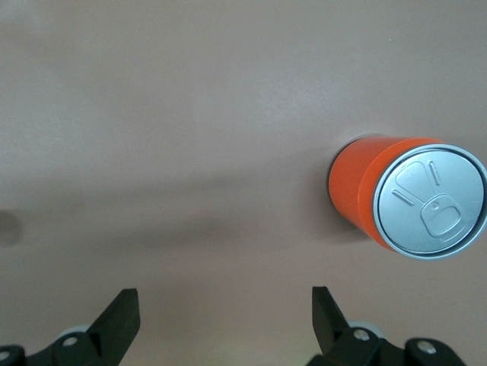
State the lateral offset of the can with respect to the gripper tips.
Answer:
25 cm right, more or less.
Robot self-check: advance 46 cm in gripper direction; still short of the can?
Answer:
no
